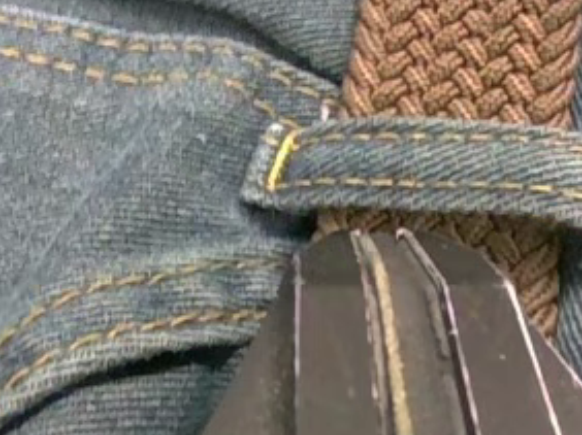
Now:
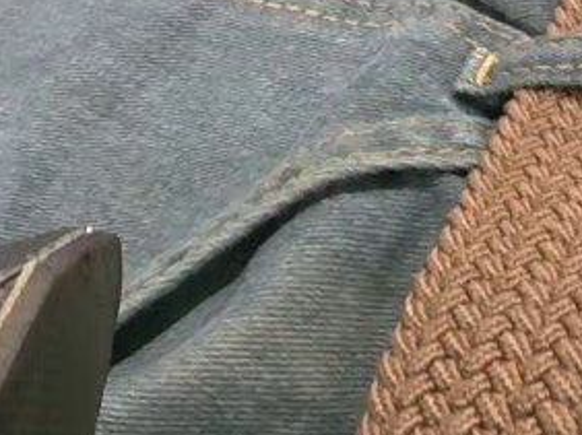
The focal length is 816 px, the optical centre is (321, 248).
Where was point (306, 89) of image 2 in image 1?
[36, 181]
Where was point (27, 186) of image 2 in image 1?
out of view
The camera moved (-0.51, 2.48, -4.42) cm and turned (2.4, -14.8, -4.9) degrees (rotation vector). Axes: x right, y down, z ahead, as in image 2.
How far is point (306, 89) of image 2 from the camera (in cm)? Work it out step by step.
In image 1: (36, 181)
Lens distortion: small
Without the rotation = (36, 181) rotated by (-2.4, 14.8, 4.9) degrees = (263, 204)
Parallax in y = 204 - 89 = 115 px
Pixels from centre = 204 - 248 = -44 px
Depth = (focal length · move down - pixels from centre · move ahead) / parallax = (816 · 2.48 - (-44) · (-4.42)) / 115 = (2023.68 - 194.48) / 115 = 1829.2 / 115 = 15.9 cm
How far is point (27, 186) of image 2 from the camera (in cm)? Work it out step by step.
In image 1: out of view, so can't triangulate
Estimated depth ≈ 16.2 cm
